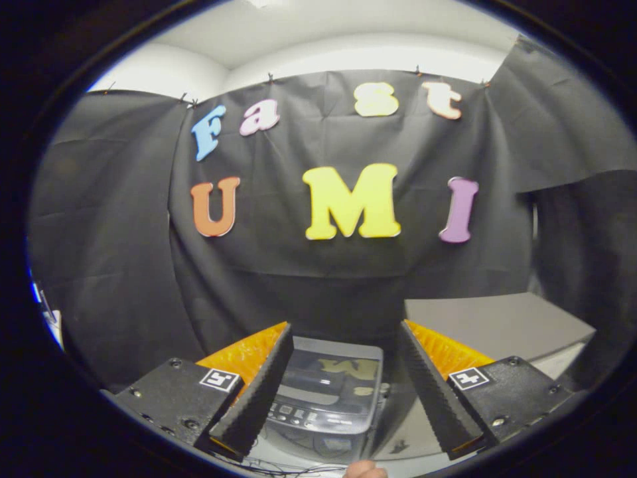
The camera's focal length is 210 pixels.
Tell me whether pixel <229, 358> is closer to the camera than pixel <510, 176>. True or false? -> True.
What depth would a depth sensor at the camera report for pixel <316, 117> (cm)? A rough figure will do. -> 81
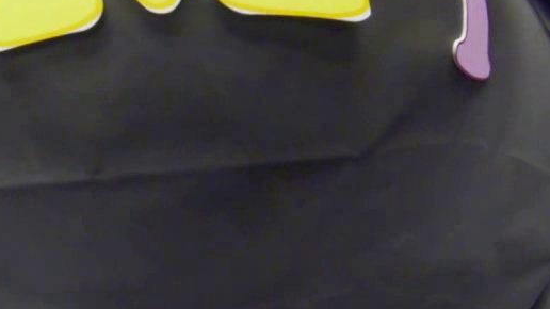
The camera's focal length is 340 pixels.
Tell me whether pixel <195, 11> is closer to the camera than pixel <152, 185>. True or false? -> True.
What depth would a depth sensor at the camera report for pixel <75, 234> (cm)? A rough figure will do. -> 33
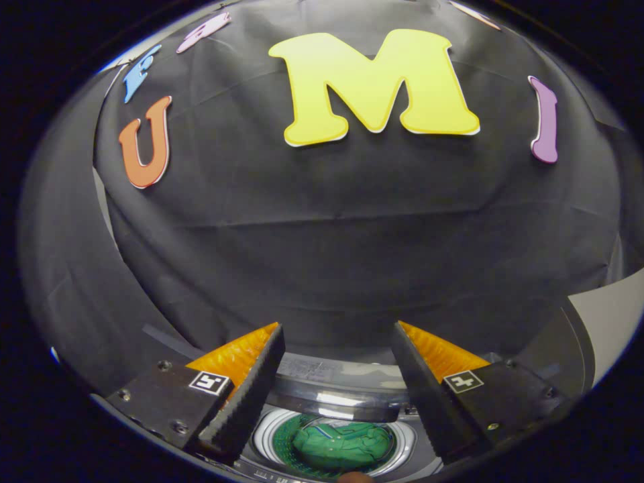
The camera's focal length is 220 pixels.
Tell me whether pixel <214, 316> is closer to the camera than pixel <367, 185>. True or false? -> False.
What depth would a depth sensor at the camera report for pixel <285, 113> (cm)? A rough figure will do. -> 33
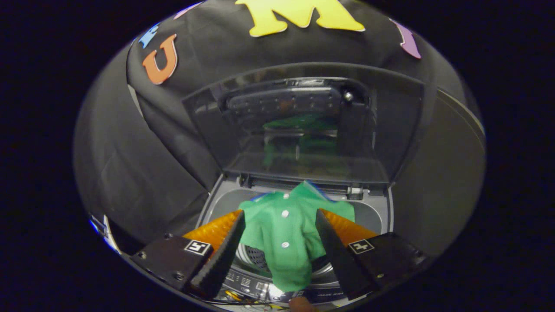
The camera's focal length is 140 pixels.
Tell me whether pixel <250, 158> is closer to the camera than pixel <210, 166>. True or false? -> True.
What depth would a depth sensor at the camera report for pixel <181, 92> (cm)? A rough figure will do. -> 45
